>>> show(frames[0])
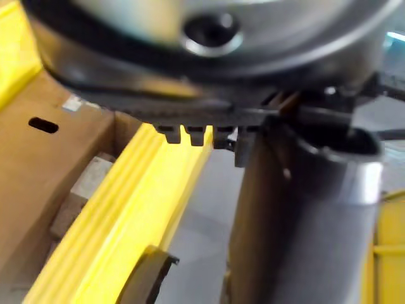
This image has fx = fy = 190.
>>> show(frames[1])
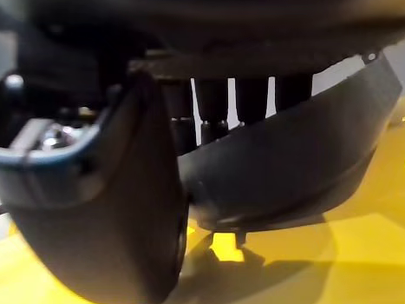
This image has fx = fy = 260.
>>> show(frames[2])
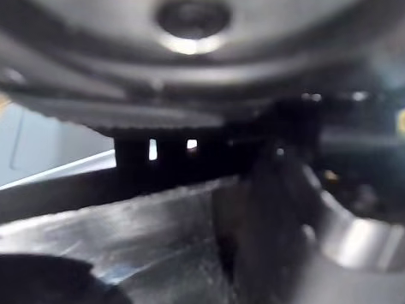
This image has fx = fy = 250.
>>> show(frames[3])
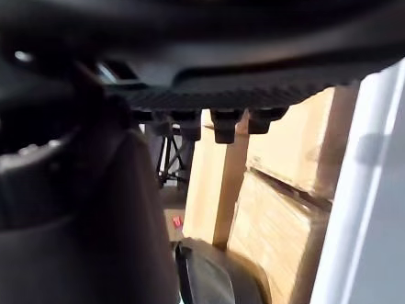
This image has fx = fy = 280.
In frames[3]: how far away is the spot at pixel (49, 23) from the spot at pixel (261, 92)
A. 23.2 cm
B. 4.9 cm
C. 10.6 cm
B. 4.9 cm

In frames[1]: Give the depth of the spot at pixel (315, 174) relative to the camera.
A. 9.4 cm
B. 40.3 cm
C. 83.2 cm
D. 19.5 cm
A. 9.4 cm

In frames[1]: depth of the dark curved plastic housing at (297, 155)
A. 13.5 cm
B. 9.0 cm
B. 9.0 cm

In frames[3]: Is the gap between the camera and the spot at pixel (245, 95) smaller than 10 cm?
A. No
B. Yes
B. Yes

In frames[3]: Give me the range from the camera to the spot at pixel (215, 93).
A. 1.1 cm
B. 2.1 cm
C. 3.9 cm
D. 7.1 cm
D. 7.1 cm

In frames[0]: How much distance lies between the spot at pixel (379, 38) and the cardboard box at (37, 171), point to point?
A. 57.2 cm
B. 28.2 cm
A. 57.2 cm

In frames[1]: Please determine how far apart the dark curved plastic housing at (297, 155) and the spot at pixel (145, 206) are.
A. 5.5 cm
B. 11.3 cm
A. 5.5 cm

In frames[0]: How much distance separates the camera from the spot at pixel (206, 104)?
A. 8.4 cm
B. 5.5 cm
B. 5.5 cm

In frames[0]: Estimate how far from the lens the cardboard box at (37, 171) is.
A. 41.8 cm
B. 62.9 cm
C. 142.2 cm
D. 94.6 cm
A. 41.8 cm

